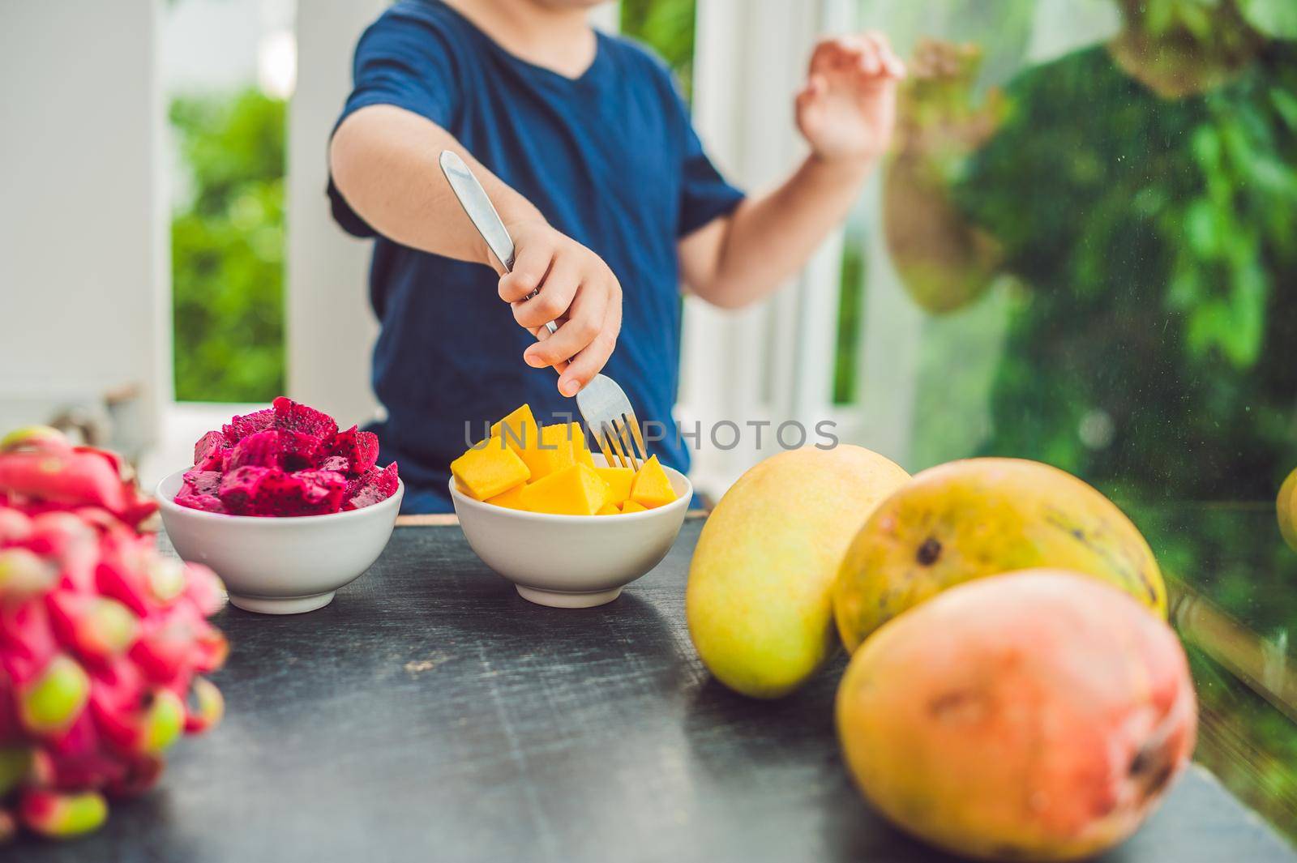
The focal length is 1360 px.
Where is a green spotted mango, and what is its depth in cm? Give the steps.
Position in the image: (986, 540)
Edge pixels: (843, 557), (1128, 521)
Size in the image = sqrt((1128 - 843)**2 + (557 - 521)**2) = 287 px
Real size ~ 10.9 cm
Distance = focal length * real size / size in the image = 1360 * 10.9 / 287 = 51.7 cm
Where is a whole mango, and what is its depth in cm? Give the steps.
Position in the image: (1018, 717)
Edge pixels: (840, 732), (1195, 701)
Size in the image = sqrt((1195 - 840)**2 + (732 - 701)**2) = 356 px
Real size ~ 11.7 cm
Distance = focal length * real size / size in the image = 1360 * 11.7 / 356 = 44.7 cm
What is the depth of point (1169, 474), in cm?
78.6
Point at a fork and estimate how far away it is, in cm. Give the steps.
Position in the image: (594, 394)
Edge pixels: (444, 151), (639, 467)
Size in the image = sqrt((639 - 444)**2 + (467 - 151)**2) = 371 px
Real size ~ 19.1 cm
Distance = focal length * real size / size in the image = 1360 * 19.1 / 371 = 70.0 cm
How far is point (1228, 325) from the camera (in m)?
0.842
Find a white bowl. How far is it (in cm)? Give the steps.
Position in the image: (572, 547)
Edge pixels: (473, 549), (674, 540)
Size in the image = sqrt((674 - 473)**2 + (549 - 540)**2) = 201 px
Real size ~ 9.2 cm
Distance = focal length * real size / size in the image = 1360 * 9.2 / 201 = 62.2 cm
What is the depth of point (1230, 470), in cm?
78.3
